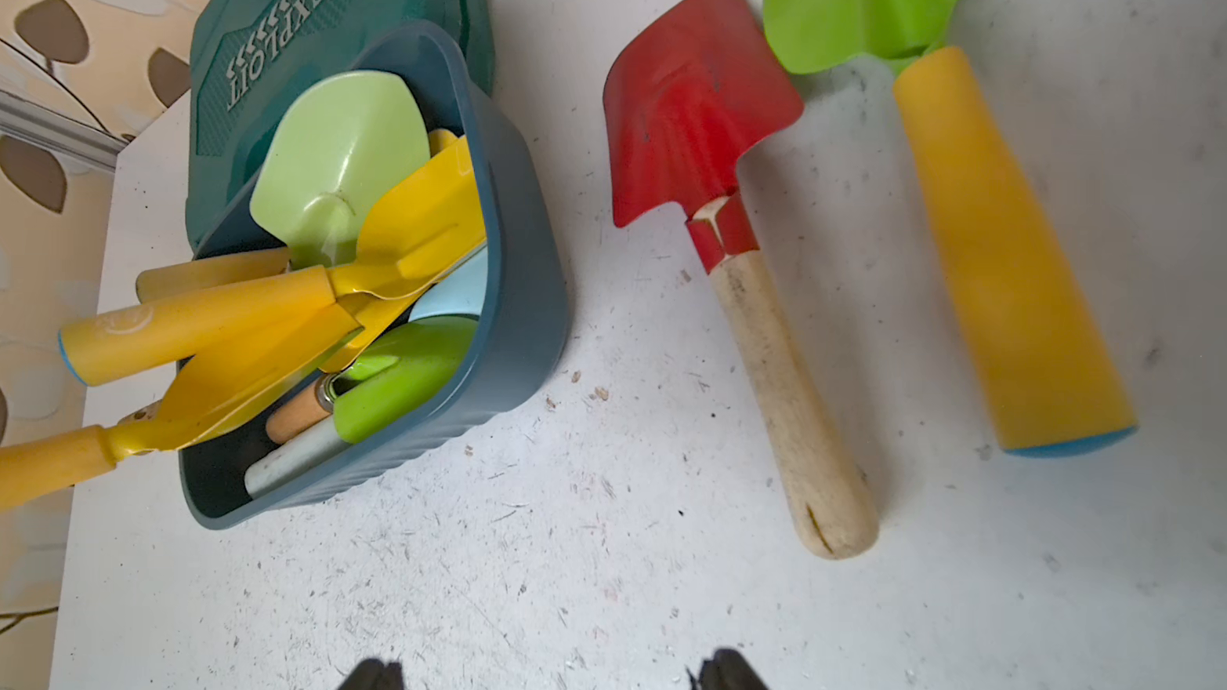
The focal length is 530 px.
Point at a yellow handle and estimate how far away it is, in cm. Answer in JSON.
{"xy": [1055, 394], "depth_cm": 12.5}
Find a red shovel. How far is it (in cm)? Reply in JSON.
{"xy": [700, 93], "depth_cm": 18.3}
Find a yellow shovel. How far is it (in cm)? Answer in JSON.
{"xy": [214, 397], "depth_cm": 21.3}
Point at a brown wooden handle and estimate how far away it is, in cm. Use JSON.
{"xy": [830, 502], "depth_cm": 15.0}
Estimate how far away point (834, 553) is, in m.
0.151
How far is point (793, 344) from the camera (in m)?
0.161
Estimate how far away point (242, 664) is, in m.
0.356
